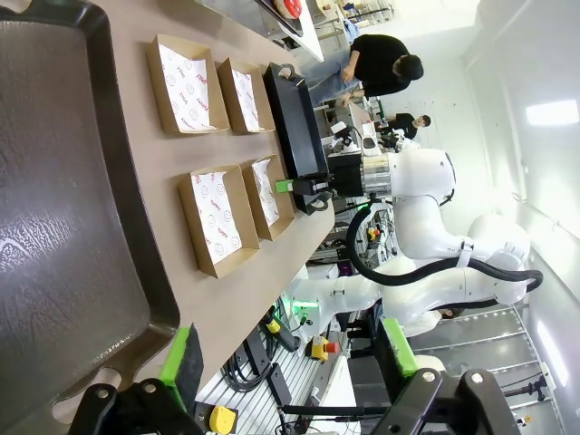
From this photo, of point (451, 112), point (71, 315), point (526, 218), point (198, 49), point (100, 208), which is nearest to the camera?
point (71, 315)

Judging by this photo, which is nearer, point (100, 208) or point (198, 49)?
point (100, 208)

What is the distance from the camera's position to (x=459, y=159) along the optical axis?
4.245m

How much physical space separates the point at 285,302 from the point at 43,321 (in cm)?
77.6

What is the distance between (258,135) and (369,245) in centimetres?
224.5

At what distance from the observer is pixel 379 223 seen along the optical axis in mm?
2814

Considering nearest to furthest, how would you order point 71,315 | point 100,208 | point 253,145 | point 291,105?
point 71,315 < point 100,208 < point 253,145 < point 291,105

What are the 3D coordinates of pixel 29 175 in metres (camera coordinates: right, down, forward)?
(-0.226, -0.041, 0.220)

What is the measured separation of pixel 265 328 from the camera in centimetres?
83.5

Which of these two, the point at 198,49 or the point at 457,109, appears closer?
the point at 198,49

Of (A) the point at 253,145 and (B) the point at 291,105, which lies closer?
(A) the point at 253,145

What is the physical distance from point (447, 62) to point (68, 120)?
488.7 cm

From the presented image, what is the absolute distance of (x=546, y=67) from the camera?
7.326 feet

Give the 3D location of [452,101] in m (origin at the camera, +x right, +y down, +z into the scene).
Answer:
(2.319, -1.721, 4.060)

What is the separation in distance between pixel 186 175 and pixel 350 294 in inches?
27.46

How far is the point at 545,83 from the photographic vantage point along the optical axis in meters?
2.360

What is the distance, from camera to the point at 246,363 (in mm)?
732

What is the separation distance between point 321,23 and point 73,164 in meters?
4.087

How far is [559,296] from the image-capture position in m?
2.633

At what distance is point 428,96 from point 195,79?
14.921ft

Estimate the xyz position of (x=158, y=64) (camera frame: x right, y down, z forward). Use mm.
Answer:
(-173, -207, 374)

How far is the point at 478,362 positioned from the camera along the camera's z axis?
328.5 cm

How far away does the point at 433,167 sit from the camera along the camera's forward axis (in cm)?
56.2
